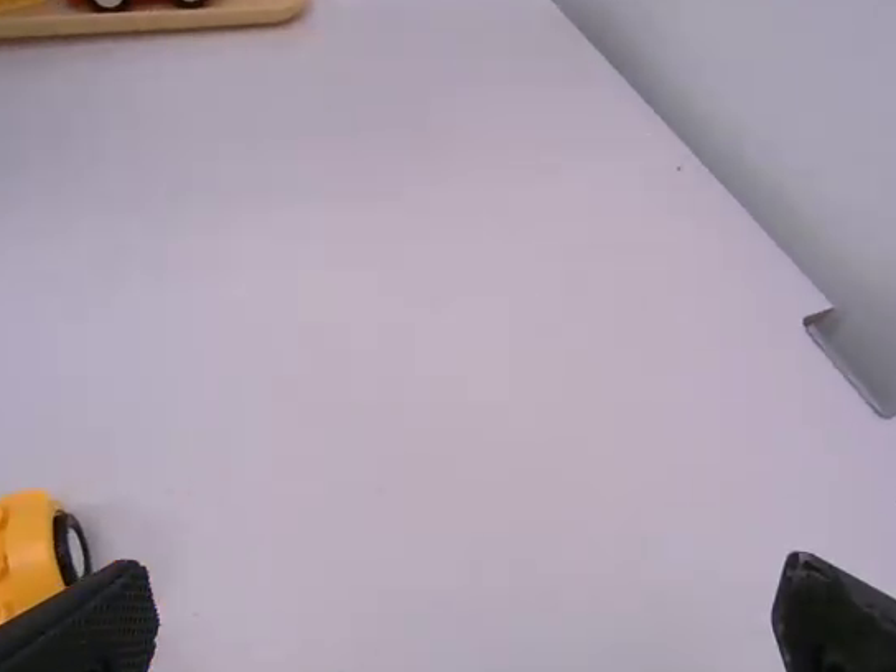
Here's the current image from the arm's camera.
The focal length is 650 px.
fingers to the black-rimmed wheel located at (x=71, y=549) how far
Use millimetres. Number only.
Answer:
177
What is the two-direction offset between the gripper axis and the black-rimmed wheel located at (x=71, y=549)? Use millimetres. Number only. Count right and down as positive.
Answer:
-130, 78
